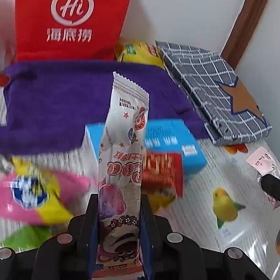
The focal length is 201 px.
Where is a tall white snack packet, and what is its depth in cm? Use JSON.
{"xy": [123, 171], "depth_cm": 9.9}
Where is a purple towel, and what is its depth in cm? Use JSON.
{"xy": [89, 99], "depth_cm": 36.8}
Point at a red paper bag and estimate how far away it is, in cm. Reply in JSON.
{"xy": [73, 8], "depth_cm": 31.1}
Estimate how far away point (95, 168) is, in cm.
22.8
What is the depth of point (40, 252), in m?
0.063
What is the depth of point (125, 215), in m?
0.097
